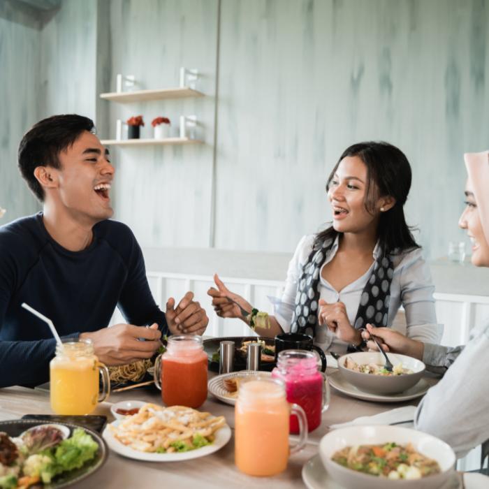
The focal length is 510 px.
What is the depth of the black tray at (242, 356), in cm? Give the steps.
Edges: (205, 350), (275, 350)
Physical size ≈ 22.0 cm
Size in the image = 275 − 205 = 70 px
Distance = focal length × physical size / size in the image = 510 × 22.0 / 70 = 160.3 cm
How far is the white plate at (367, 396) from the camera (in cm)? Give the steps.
Edges: (327, 377), (431, 385)
Physical size ≈ 26.1 cm
Size in the image = √((431 − 327)² + (385 − 377)²) = 104 px
Distance = focal length × physical size / size in the image = 510 × 26.1 / 104 = 128.0 cm
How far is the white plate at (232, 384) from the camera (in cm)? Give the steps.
Edges: (207, 389), (274, 379)
Physical size ≈ 16.8 cm
Size in the image = √((274 − 207)² + (389 − 379)²) = 68 px
Distance = focal length × physical size / size in the image = 510 × 16.8 / 68 = 126.0 cm
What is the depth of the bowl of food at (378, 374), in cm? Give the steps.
Edges: (337, 366), (423, 375)
Physical size ≈ 22.0 cm
Size in the image = √((423 − 337)² + (375 − 366)²) = 86 px
Distance = focal length × physical size / size in the image = 510 × 22.0 / 86 = 130.5 cm
